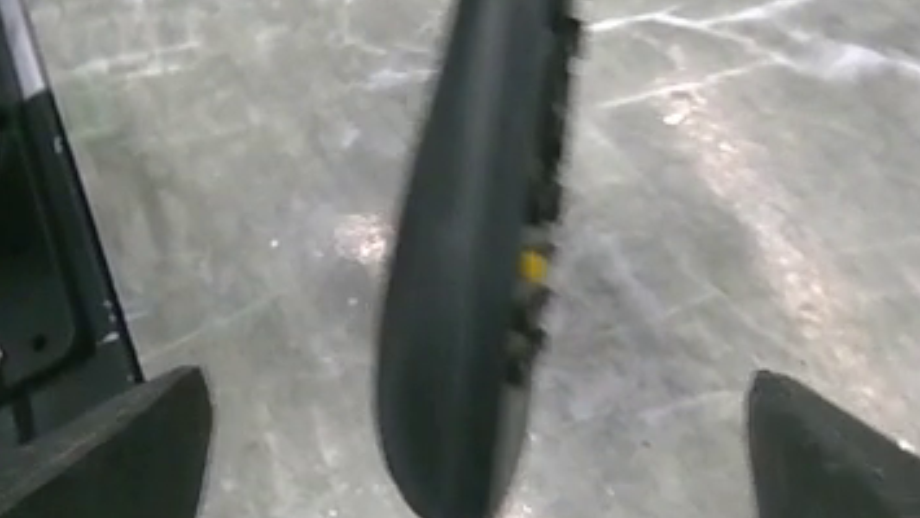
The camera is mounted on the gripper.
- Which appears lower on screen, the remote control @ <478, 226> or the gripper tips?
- The gripper tips.
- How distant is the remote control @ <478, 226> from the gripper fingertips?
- 2.6 cm.
